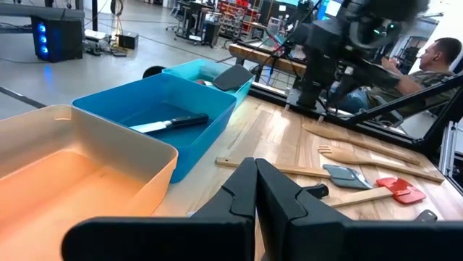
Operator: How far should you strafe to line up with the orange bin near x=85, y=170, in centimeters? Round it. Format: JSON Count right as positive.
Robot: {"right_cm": -21}
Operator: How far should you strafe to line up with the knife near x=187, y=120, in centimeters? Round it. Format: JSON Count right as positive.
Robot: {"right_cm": -10}
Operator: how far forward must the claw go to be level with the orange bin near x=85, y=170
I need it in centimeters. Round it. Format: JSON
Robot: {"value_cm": 18}
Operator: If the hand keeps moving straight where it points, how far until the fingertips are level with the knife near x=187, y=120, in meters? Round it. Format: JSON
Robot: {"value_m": 0.35}
